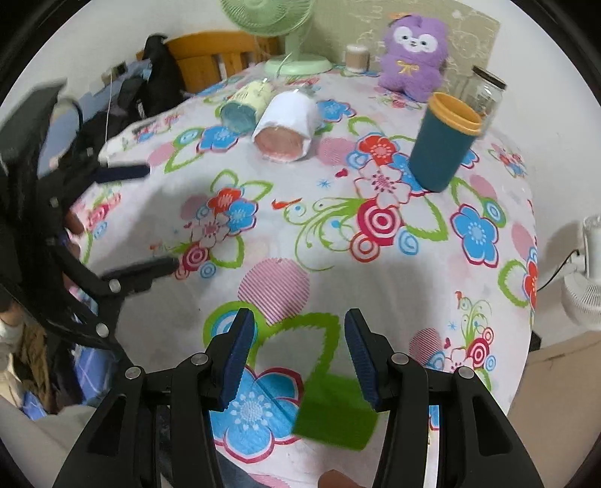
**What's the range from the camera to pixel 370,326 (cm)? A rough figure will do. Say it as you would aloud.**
eighteen centimetres

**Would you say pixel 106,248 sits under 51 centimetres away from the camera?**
yep

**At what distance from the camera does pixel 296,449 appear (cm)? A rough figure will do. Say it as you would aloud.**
thirteen centimetres

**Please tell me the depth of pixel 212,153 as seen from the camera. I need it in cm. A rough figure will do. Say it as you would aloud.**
twenty-eight centimetres

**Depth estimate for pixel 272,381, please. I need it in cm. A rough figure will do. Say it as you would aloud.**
sixteen centimetres

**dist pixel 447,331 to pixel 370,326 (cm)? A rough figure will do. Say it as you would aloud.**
eight centimetres

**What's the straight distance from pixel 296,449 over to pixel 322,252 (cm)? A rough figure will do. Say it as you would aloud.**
seventeen centimetres

